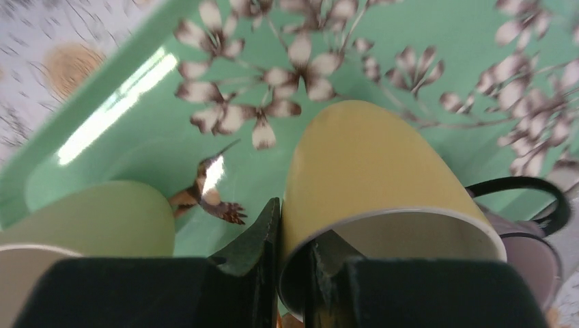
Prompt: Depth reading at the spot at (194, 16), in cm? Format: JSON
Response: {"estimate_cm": 18.6}

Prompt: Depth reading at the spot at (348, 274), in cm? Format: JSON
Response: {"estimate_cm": 3.3}

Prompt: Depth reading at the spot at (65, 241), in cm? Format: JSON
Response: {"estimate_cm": 11.9}

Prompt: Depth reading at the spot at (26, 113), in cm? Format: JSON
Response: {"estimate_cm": 19.2}

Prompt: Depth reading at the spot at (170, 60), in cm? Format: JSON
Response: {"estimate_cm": 19.2}

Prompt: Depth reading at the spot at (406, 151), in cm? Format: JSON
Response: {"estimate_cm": 11.0}

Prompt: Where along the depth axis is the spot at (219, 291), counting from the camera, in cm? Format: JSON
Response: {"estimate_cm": 3.2}

